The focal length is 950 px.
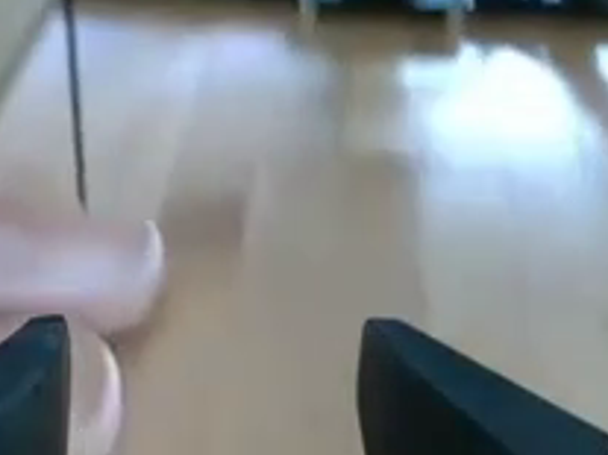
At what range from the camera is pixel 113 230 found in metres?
0.452

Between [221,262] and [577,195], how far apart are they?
20.2 centimetres

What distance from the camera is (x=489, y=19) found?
2.331 ft

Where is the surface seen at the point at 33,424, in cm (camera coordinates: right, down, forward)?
(-2.3, 1.7, 8.0)

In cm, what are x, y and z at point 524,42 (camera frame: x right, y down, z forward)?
(14.7, -12.8, 68.4)

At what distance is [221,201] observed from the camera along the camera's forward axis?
0.519 m

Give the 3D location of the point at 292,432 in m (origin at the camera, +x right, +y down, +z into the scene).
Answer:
(-0.007, 0.084, 0.399)

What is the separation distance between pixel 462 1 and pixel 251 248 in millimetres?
300

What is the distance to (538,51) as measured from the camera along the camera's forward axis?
26.69 inches

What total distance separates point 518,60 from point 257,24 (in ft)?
0.585

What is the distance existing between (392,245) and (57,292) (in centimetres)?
17.6

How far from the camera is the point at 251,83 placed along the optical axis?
2.029ft

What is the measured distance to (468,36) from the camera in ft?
2.257

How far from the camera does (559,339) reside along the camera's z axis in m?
0.458

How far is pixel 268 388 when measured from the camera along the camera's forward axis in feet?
1.366

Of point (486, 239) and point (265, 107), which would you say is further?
point (265, 107)

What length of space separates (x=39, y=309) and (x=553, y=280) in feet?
0.813

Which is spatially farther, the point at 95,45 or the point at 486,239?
the point at 95,45

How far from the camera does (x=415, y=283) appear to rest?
1.569ft

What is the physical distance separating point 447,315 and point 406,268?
0.036m
